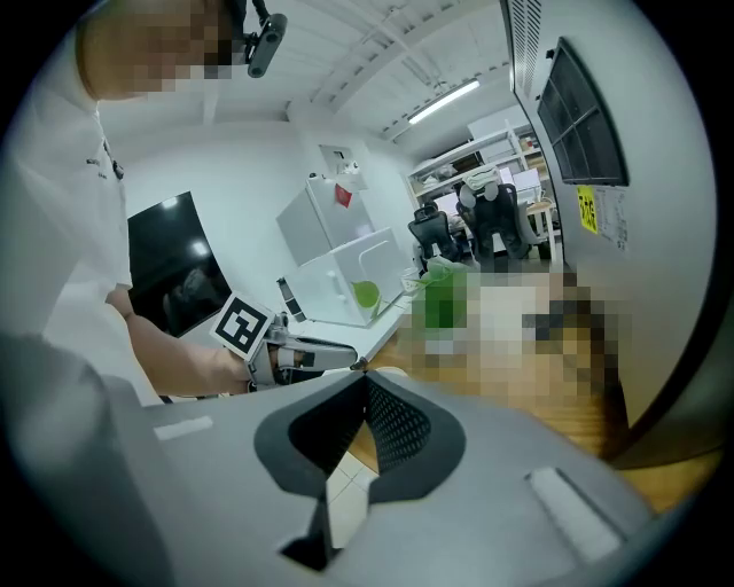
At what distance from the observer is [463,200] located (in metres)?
1.129

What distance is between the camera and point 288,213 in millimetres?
1210

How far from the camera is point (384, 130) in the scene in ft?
8.519

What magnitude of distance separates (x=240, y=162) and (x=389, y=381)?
6.434 ft

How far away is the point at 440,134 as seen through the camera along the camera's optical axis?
2.685 metres

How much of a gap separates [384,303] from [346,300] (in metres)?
0.133

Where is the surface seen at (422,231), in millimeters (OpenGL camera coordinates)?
(670, 728, -2025)

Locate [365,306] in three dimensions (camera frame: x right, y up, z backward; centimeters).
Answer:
(-0.6, -3.2, -33.3)

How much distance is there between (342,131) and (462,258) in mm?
2339

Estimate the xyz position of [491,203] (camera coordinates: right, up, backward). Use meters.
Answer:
(0.960, 0.675, -1.103)

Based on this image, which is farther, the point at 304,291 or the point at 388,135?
the point at 388,135

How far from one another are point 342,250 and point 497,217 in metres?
1.378

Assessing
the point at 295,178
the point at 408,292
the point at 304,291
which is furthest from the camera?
the point at 295,178

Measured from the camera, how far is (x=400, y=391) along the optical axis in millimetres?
80

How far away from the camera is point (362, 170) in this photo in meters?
1.935

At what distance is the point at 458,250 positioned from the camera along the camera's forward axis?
2.077 m

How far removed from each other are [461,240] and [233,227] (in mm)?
2554

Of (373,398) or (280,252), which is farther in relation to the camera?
(280,252)

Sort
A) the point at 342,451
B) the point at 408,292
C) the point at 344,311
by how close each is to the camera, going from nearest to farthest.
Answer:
the point at 342,451
the point at 344,311
the point at 408,292

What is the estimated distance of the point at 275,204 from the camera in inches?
52.96

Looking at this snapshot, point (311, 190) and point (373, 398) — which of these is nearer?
point (373, 398)

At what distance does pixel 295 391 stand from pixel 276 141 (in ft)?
7.373

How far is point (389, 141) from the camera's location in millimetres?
2723
